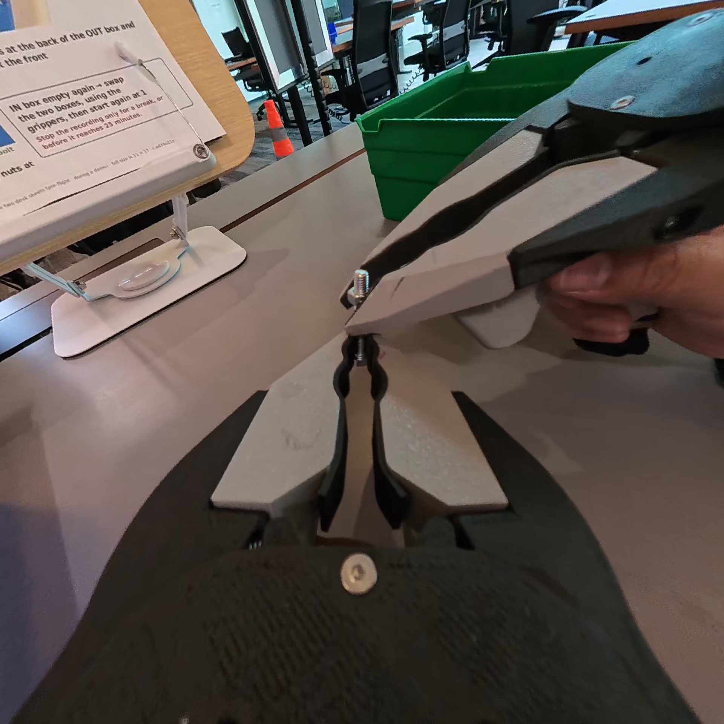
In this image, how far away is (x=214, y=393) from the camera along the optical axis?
0.243m

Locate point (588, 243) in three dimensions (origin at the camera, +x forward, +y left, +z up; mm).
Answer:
(82, -61, 32)

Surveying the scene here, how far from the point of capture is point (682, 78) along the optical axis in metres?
0.087

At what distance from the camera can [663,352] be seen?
0.192 metres

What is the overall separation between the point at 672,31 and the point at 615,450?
17.2cm

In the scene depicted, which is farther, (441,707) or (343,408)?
(343,408)

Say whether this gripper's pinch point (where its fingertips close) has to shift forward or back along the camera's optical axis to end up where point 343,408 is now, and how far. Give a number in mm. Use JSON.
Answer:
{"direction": "back", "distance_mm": 59}

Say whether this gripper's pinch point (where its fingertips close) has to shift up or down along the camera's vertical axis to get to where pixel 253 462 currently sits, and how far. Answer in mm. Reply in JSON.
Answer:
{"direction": "down", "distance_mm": 39}

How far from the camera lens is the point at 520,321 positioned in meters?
0.126

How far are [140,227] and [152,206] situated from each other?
1600 mm

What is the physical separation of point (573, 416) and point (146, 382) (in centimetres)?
32.6

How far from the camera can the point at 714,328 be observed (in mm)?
118

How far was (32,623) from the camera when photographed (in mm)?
162

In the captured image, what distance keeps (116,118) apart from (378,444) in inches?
13.56

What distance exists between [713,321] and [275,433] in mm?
162

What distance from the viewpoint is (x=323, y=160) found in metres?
0.566

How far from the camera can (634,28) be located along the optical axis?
1.143m

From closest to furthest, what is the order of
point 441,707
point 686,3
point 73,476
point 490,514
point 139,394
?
point 441,707 → point 490,514 → point 73,476 → point 139,394 → point 686,3

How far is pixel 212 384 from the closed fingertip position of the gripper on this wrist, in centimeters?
16.0

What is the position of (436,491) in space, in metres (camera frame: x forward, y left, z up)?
(0.067, -0.016, -0.028)

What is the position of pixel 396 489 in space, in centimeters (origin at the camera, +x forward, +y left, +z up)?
(6.9, -0.8, -2.9)

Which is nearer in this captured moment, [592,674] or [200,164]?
[592,674]

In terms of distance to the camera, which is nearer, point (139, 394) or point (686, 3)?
point (139, 394)

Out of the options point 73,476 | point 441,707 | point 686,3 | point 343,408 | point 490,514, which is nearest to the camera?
point 441,707

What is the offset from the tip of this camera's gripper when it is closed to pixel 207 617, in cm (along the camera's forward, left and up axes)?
(-10.8, 2.2, -5.2)

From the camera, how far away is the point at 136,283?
36.4 centimetres

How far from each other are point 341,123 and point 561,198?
4532 mm
